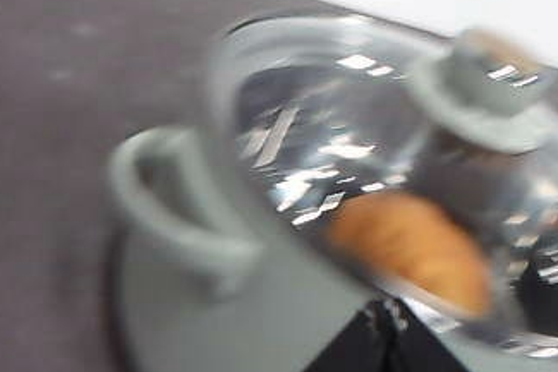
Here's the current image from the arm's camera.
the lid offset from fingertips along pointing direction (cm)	23.6
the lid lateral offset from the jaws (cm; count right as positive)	2.2
